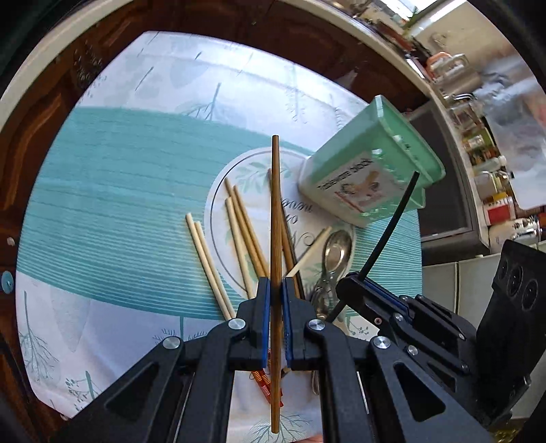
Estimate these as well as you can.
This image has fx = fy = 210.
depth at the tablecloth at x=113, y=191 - 18 centimeters
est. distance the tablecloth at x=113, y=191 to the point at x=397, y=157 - 29 centimeters
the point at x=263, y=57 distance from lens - 31 centimeters
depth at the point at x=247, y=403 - 18 centimeters
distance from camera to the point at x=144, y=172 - 19 centimeters
